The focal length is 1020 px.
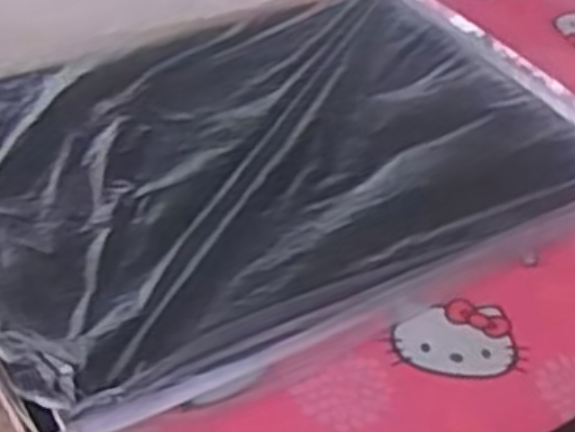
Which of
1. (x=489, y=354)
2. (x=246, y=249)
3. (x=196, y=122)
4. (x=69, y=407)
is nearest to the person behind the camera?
(x=69, y=407)

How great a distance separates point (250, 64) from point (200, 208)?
21.6cm

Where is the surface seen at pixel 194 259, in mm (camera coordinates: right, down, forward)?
(-66, 31, 732)

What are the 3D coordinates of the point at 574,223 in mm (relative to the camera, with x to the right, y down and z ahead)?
(223, 5, 781)

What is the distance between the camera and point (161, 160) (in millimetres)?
833

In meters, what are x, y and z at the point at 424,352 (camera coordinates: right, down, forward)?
(0.092, 0.092, 0.677)

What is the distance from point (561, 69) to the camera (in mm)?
995

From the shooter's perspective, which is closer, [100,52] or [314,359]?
[314,359]

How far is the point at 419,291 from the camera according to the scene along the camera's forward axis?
71.0 centimetres

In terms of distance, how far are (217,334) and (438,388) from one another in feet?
0.486

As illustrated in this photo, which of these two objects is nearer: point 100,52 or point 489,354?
point 489,354

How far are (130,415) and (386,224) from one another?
0.255 metres

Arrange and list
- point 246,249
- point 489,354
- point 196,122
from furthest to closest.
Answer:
point 196,122 → point 246,249 → point 489,354

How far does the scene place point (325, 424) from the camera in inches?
24.71

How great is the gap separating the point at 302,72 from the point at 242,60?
0.056 metres

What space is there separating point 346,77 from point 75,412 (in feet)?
1.463

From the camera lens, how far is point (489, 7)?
109.7 centimetres

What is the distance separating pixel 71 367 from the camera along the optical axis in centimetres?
64.2

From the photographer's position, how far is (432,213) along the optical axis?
77.5 centimetres

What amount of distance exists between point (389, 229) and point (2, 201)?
29.2cm

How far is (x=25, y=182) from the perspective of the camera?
799 millimetres

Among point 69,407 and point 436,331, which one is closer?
point 69,407

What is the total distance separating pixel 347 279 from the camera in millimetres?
710
